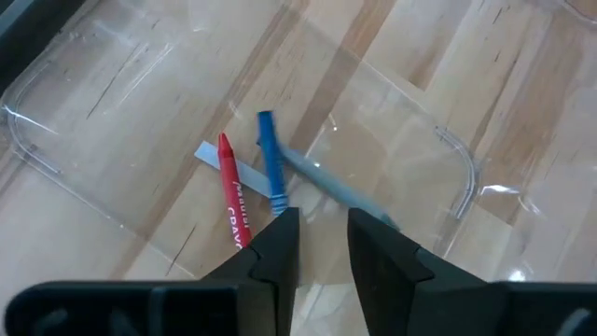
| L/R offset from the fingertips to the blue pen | left: 2.2 cm |
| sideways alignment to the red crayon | left: 4.5 cm |
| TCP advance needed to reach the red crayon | 4.2 cm |
